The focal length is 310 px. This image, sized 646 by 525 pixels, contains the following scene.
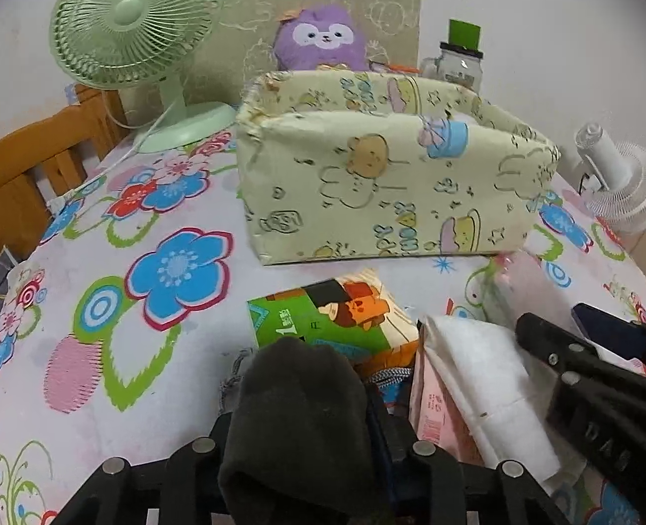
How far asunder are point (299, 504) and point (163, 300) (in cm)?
16.2

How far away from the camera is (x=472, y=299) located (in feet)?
0.60

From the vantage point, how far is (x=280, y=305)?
0.14m

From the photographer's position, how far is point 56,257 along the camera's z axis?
0.22 meters

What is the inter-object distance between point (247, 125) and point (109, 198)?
0.864 ft

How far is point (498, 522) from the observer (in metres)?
0.04

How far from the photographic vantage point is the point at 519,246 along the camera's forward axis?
7.94 inches

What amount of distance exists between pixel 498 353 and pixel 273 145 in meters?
0.14

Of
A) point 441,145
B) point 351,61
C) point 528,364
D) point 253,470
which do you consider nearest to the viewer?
point 253,470

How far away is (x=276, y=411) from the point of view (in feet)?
0.23

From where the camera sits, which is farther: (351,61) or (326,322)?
(351,61)

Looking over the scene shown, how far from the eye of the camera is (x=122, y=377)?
0.460ft

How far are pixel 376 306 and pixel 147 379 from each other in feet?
0.43

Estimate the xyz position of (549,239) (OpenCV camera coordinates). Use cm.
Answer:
(21.7, -3.1, 23.6)

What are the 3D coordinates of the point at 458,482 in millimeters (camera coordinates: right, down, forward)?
(34, 52, 55)

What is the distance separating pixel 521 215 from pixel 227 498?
22.5 cm

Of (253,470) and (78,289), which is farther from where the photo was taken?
(78,289)

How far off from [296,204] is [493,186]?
0.12 m

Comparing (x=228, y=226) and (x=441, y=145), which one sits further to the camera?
(x=228, y=226)

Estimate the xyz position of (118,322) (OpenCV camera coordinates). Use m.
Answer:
(-0.136, 0.035, 0.168)

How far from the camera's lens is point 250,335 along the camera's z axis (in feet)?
0.54

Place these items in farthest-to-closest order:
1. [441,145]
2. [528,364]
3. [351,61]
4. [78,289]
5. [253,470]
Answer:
1. [351,61]
2. [78,289]
3. [441,145]
4. [528,364]
5. [253,470]

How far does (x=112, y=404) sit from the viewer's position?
0.13m
